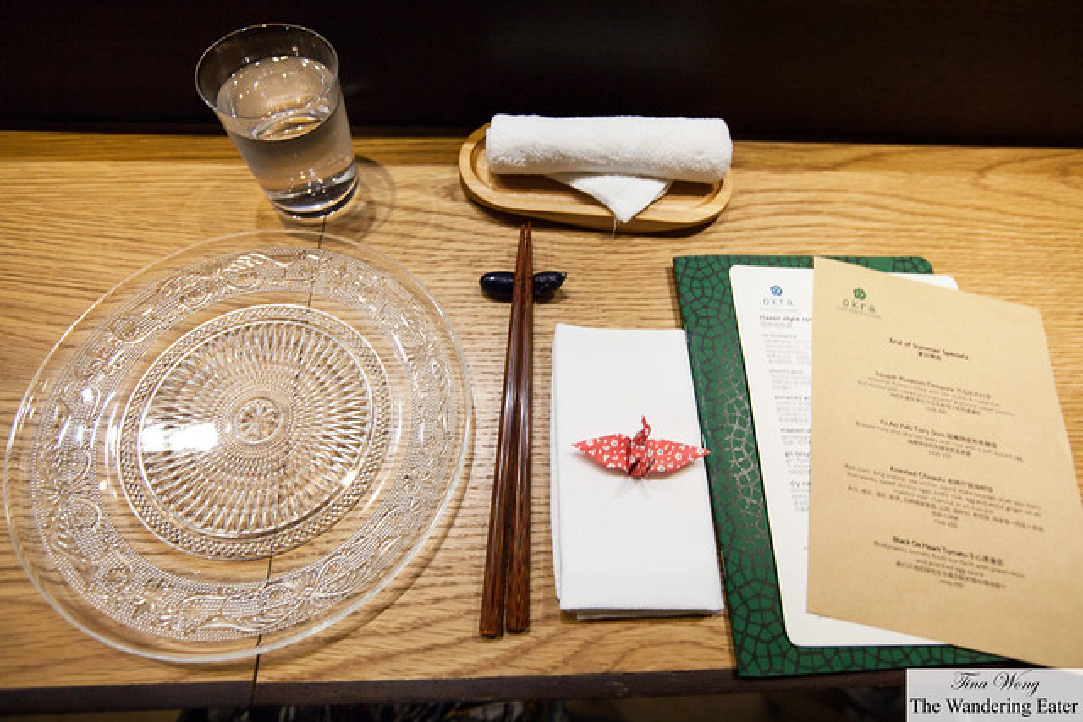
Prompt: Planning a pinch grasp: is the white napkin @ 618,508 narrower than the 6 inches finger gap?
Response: yes

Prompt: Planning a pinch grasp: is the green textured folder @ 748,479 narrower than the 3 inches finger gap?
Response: no

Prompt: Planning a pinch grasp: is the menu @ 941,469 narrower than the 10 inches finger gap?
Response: yes

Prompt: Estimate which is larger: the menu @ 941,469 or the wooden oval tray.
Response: menu

